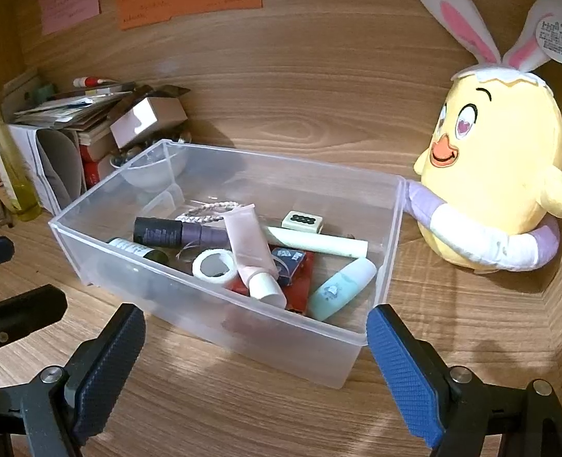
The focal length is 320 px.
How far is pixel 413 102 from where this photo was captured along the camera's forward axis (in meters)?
0.313

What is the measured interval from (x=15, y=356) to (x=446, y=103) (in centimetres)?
44.4

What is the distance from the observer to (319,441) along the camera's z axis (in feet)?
0.532

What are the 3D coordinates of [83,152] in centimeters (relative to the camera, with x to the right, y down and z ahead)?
(-25.1, -9.8, 34.4)

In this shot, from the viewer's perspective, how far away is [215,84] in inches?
14.30

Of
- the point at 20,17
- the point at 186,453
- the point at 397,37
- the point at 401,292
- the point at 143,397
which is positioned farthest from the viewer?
the point at 20,17

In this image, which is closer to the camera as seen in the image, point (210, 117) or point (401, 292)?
point (401, 292)

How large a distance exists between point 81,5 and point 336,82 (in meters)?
0.389

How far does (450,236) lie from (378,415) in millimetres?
129

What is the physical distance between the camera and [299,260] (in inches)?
10.13

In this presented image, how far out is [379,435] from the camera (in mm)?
162

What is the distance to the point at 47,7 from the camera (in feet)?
1.050

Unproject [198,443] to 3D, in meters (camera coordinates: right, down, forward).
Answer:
(-0.048, 0.134, 0.161)

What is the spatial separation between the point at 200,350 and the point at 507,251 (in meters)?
0.229

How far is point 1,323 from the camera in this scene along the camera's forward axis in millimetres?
88

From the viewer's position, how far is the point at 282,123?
1.229 feet

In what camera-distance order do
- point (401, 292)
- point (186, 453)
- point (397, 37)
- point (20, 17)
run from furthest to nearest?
point (20, 17) → point (397, 37) → point (401, 292) → point (186, 453)

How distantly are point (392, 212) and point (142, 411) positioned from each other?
256mm

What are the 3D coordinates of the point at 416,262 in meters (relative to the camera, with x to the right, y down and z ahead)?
(0.127, 0.031, 0.279)

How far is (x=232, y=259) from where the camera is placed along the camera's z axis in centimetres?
25.0

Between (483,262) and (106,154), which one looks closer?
(483,262)

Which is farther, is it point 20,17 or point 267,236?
point 20,17

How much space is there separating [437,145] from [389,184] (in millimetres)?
56
